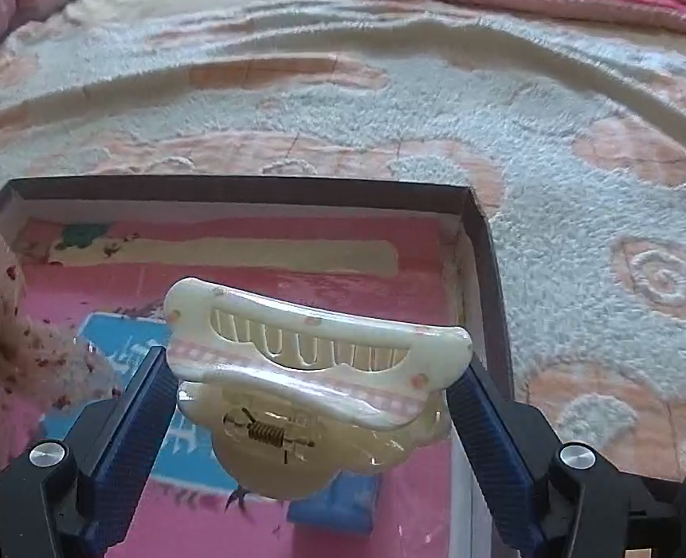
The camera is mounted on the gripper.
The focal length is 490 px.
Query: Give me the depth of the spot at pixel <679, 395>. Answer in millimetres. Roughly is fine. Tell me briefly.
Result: Looks like 197 millimeters.
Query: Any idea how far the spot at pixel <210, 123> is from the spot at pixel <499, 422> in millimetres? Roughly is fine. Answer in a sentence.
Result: That's roughly 348 millimeters.
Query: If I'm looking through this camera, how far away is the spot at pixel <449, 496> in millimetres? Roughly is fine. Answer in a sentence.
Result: It's roughly 181 millimeters from the lens.
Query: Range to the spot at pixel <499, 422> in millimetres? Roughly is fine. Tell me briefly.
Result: Somewhere near 90 millimeters.
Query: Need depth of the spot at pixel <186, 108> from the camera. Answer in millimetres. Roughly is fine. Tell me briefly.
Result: 391 millimeters, roughly.
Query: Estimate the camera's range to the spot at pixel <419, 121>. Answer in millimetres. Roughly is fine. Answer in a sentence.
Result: Its depth is about 370 millimeters.
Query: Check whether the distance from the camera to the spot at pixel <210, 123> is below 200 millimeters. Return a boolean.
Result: False
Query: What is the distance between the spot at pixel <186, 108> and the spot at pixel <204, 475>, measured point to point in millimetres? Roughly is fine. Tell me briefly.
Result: Looks like 317 millimeters.
